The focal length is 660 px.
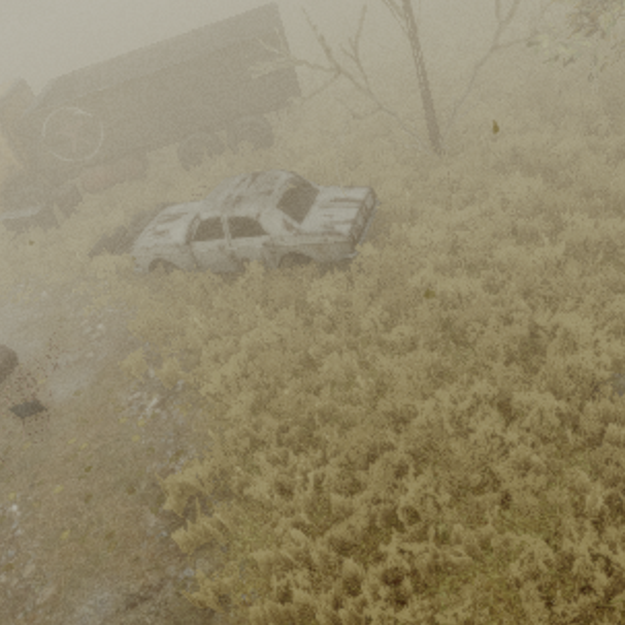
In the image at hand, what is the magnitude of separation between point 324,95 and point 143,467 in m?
11.3

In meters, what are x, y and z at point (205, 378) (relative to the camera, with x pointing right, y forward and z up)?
(-1.50, 9.02, -0.92)

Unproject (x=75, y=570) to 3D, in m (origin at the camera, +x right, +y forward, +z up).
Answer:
(-2.74, 7.38, -2.97)

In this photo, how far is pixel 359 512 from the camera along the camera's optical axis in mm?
6495

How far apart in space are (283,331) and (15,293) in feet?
22.3

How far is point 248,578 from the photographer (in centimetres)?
671

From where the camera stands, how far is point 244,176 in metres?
11.5

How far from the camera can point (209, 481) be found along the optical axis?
793 centimetres

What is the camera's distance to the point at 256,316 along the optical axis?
10.5 m

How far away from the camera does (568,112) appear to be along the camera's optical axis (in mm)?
12809

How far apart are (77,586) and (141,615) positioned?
997mm

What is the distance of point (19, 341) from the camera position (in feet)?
39.1

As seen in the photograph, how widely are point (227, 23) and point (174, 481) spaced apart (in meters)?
12.5

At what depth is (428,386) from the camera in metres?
7.90

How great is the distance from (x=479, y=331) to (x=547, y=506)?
2.40 metres

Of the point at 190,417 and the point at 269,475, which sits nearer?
the point at 269,475

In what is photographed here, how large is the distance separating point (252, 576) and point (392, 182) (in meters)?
7.40

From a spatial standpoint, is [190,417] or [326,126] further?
[326,126]

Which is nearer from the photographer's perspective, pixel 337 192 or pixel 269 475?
pixel 269 475

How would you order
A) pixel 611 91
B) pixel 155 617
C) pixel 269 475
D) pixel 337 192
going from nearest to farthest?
pixel 155 617 < pixel 269 475 < pixel 337 192 < pixel 611 91

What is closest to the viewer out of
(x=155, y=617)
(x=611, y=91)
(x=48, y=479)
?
(x=155, y=617)

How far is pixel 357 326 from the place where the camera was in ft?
30.6
